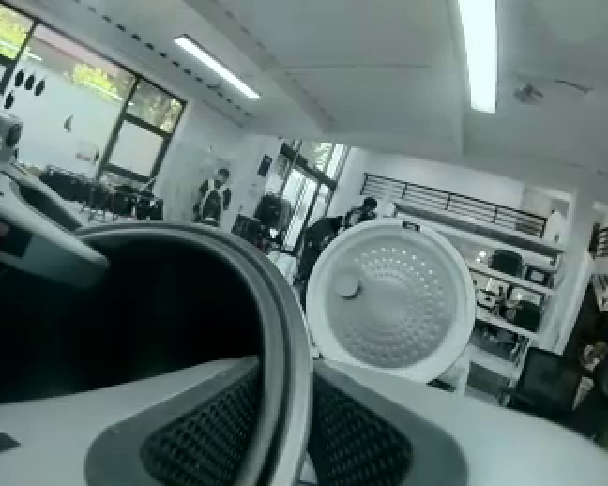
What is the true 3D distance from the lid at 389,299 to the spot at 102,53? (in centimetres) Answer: 441.4 centimetres.
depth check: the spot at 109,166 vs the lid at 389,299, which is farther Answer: The spot at 109,166.
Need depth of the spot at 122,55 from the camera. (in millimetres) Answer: 2884 millimetres.
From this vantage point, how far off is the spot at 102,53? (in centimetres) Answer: 271.7 centimetres.
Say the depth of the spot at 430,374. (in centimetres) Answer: 37.5 centimetres.
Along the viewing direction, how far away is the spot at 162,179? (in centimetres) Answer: 389.3 centimetres.
